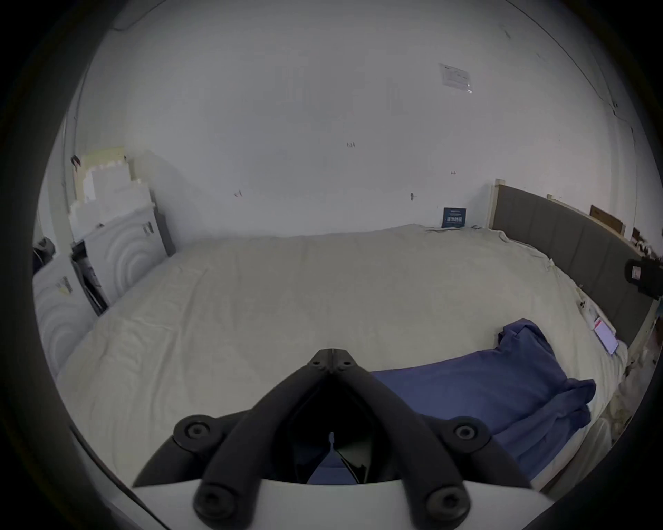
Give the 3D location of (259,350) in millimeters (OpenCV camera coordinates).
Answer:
(-157, 183, 379)

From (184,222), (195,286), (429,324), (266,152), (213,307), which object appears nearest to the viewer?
(429,324)

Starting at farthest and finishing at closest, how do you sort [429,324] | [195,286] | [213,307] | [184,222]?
[184,222] → [195,286] → [213,307] → [429,324]

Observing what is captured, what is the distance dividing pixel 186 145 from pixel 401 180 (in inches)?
51.09

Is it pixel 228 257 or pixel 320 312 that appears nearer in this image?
pixel 320 312

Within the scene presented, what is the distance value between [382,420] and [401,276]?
1.936 ft

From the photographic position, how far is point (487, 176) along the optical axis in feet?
3.015

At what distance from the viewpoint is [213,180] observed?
941 mm

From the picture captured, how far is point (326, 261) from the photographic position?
0.724 meters

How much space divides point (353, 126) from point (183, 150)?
1.013 metres

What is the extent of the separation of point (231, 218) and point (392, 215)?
0.953 metres

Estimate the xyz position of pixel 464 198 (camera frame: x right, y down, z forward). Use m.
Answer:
(0.836, -0.422, 1.005)

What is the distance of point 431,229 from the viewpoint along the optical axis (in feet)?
3.233

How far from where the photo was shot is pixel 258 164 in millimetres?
918

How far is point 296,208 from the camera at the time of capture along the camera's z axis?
3.421 feet

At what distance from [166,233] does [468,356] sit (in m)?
1.717

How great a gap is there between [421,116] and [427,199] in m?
0.489

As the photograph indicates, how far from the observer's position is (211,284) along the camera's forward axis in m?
0.613

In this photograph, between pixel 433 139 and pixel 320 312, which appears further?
pixel 433 139

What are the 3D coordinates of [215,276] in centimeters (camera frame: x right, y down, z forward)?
(-44.2, 4.2, 66.3)

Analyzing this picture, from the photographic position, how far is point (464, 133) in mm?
807

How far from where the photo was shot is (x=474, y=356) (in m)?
0.317

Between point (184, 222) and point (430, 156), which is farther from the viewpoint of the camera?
point (184, 222)
